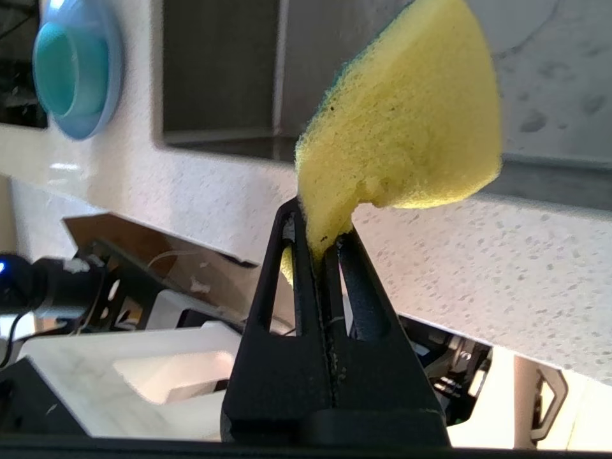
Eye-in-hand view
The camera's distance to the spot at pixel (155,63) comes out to 47 cm.
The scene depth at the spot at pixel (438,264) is 30 cm.
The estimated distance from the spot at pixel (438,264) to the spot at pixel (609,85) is 26 cm.
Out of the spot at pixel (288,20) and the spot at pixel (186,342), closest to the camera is the spot at pixel (186,342).
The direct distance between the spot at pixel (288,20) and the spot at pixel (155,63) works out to 24 cm.
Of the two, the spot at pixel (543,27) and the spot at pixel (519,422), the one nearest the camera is the spot at pixel (543,27).
